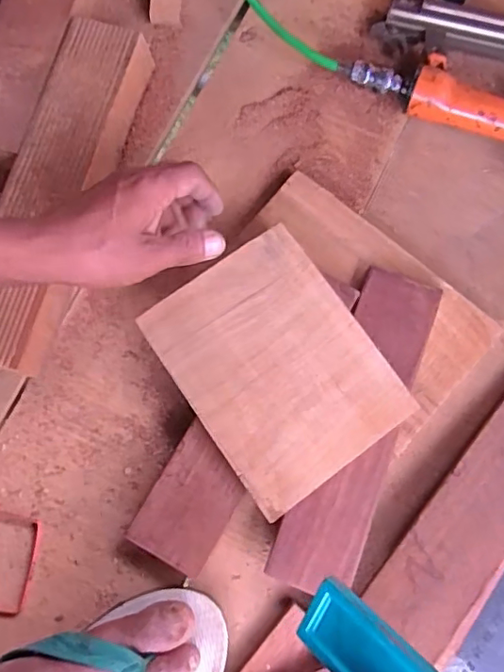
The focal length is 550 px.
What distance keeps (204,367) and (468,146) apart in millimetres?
314

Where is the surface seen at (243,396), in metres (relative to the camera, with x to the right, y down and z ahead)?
(-0.006, 0.047, 0.430)

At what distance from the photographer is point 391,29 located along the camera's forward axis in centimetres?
51.8

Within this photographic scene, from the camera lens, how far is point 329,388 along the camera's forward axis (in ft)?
1.41

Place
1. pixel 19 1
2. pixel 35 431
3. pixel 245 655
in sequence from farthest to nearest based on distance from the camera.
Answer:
pixel 19 1
pixel 35 431
pixel 245 655

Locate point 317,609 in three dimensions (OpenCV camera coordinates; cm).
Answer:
(3.8, 15.5, 31.2)

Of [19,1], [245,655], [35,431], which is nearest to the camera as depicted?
[245,655]

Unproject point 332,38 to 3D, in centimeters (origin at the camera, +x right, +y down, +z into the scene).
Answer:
(7.9, -29.1, 54.0)

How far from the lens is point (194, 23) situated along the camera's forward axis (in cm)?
55.7

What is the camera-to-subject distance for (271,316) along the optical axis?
0.45 m

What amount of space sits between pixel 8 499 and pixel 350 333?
1.020ft

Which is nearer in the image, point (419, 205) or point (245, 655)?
point (245, 655)

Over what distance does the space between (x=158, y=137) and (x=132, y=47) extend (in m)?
0.08

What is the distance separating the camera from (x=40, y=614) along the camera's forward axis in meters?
0.43

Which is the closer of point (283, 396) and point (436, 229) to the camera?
point (283, 396)

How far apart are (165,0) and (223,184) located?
0.655 ft

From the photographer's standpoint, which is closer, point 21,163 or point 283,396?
point 283,396

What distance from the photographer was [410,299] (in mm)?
456

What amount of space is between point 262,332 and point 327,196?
14.3 centimetres

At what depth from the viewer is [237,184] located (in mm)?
515

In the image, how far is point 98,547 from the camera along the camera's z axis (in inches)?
17.46

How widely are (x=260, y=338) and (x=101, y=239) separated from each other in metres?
0.14

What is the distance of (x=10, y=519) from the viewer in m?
0.45
